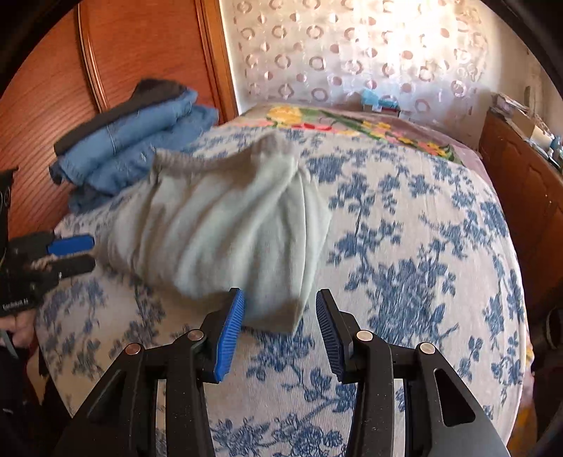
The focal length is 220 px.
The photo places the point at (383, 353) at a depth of 0.064 m.
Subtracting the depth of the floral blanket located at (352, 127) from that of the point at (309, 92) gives 0.692 m.
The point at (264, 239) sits 0.137 m from the camera.
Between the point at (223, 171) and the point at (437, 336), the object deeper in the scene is the point at (223, 171).
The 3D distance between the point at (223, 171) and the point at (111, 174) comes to 0.211 m.
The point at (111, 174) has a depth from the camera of 0.237 m.
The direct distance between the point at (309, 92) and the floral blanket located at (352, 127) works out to 1.045 m.
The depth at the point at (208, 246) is 0.138 m.
